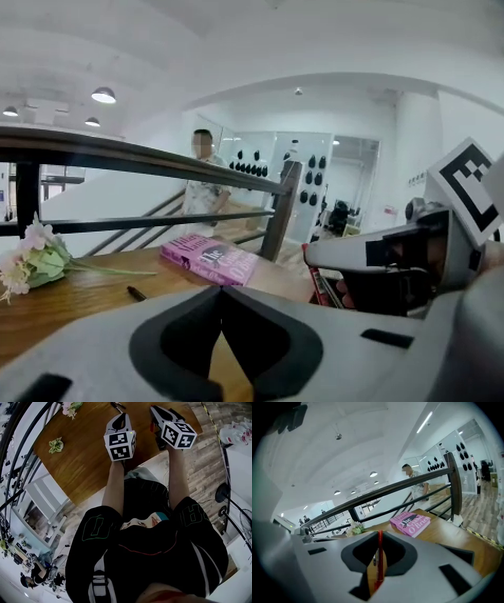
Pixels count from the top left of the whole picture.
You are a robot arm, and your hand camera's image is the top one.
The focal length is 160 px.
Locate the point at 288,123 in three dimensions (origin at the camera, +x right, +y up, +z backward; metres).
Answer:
(0.876, 1.790, -3.569)

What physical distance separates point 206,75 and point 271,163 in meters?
2.362

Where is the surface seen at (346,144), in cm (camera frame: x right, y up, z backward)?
(215.2, 124.8, -335.8)

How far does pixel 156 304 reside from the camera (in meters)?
0.066

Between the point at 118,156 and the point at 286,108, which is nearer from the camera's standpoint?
the point at 118,156

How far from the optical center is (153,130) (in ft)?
10.385

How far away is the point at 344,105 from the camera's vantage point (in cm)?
289.1

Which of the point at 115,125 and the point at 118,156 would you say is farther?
the point at 115,125

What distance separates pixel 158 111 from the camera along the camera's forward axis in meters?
2.977

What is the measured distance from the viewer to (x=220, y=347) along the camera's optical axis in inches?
7.00

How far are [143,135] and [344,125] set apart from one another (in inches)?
180.62

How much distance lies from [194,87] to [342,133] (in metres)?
2.897

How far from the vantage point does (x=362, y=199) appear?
3.618 metres

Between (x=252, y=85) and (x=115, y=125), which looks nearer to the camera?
(x=252, y=85)

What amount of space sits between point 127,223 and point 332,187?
434.6 cm

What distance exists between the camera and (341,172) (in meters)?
3.828

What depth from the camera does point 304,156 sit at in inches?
135.42

